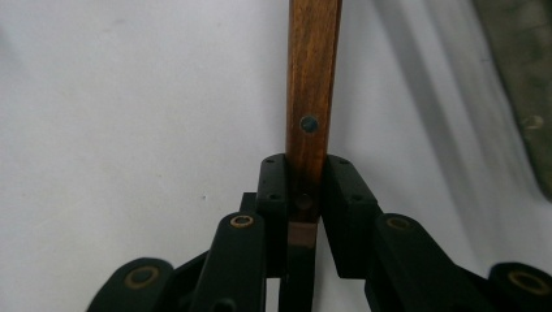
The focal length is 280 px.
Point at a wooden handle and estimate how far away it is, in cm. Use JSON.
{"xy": [315, 14], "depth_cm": 7.5}
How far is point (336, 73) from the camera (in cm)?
11.2
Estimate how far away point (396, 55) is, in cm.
10.9
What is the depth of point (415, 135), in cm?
11.3
